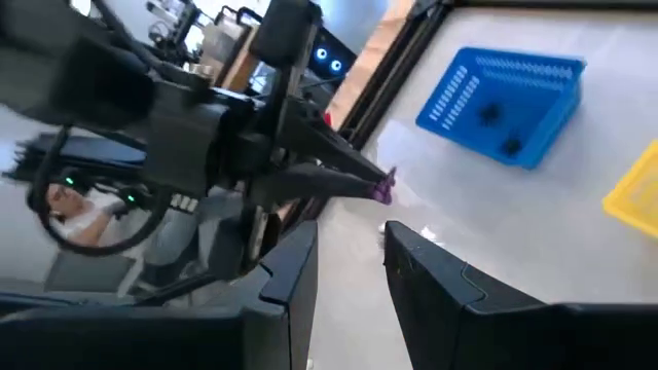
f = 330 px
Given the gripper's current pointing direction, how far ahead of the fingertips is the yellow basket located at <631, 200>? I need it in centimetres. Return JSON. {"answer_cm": 12.8}
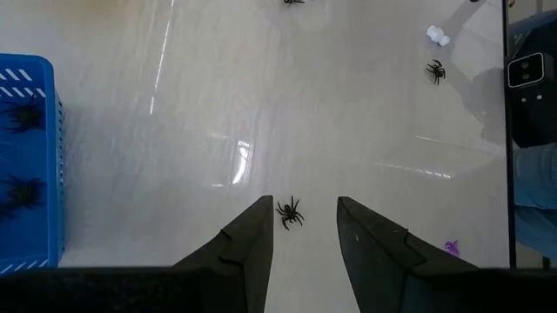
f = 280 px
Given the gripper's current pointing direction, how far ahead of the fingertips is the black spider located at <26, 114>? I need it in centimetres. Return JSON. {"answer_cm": 12.3}
